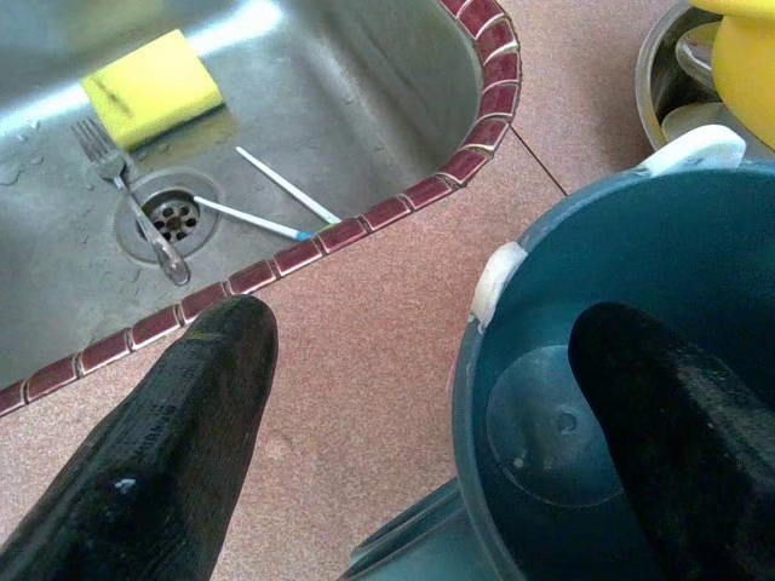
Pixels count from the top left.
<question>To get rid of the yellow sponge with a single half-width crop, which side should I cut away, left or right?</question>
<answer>Left.</answer>
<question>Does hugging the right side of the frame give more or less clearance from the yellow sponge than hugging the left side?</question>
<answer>More.</answer>
